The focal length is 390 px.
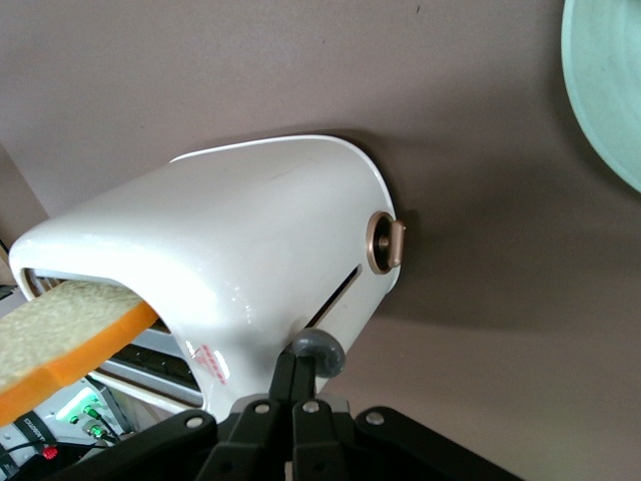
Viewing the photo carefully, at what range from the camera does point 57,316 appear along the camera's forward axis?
20.5cm

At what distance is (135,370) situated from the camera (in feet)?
0.811

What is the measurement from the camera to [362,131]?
0.262 meters

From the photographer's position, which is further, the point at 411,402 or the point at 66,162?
the point at 66,162

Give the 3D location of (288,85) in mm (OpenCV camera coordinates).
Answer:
(-25, -110, 271)

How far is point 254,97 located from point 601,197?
0.774 ft

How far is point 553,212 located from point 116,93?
38.2cm

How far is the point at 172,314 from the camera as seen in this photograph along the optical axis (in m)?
0.168

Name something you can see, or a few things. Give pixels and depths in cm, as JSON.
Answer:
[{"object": "small grey toaster button", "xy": [321, 353], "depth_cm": 15.4}, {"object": "bronze dial", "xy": [385, 245], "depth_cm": 24.0}]

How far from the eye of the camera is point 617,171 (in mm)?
181

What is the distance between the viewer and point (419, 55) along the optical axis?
22.1cm

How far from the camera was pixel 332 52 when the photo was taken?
0.245m

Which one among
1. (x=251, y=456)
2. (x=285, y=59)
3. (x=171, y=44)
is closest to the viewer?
(x=251, y=456)

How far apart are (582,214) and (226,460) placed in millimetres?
227

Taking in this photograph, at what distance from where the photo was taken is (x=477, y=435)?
0.348 metres

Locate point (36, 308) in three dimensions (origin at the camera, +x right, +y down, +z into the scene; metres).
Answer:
(-0.171, 0.040, 0.226)

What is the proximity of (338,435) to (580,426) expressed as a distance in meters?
0.285

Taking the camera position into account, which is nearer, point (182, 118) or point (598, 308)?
point (598, 308)
